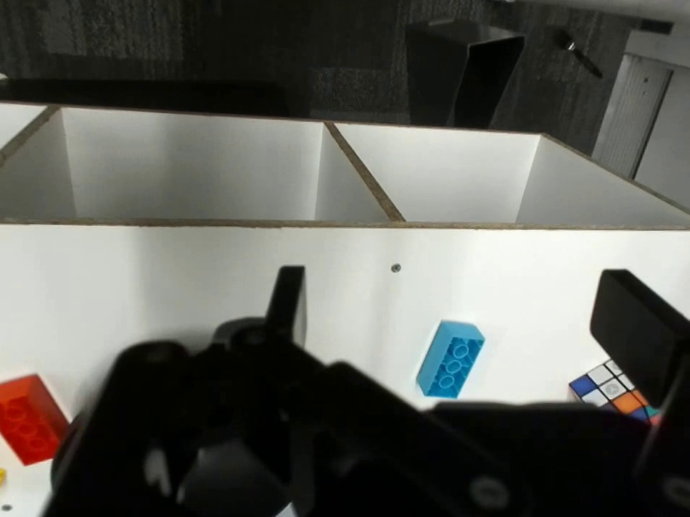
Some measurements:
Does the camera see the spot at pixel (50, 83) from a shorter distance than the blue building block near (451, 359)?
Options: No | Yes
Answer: No
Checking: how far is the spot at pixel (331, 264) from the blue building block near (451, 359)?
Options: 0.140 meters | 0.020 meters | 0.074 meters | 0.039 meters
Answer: 0.140 meters
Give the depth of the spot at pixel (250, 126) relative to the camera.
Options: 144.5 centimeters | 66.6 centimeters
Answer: 66.6 centimeters
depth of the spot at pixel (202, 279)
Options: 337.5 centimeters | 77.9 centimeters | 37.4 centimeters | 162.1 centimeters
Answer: 37.4 centimeters
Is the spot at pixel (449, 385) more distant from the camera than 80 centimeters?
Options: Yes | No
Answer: No
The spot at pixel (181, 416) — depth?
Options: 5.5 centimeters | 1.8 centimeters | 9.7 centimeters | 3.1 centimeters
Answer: 9.7 centimeters
